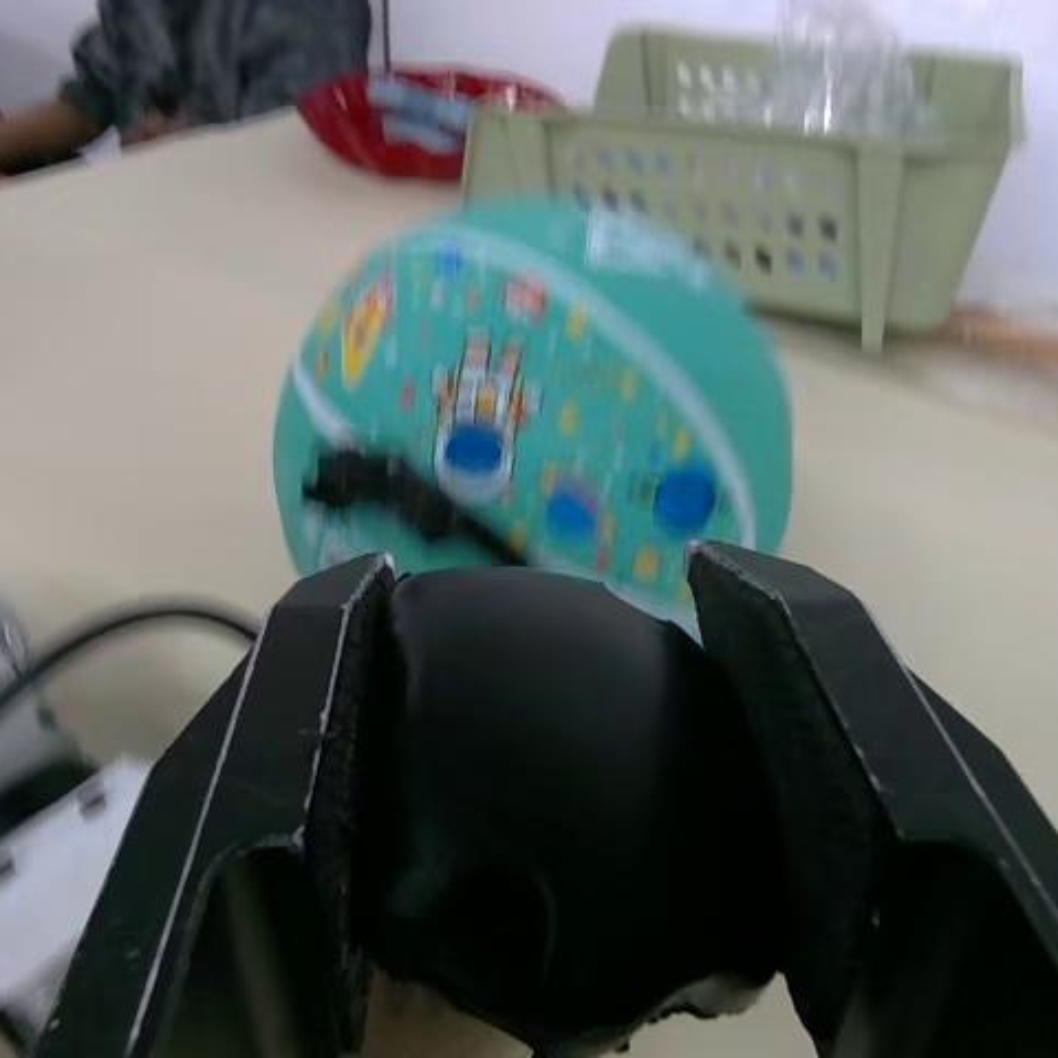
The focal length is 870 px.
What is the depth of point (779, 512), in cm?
26.1
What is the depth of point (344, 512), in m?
0.218
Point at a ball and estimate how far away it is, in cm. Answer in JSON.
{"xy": [536, 422], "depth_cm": 22.6}
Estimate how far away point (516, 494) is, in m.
0.226
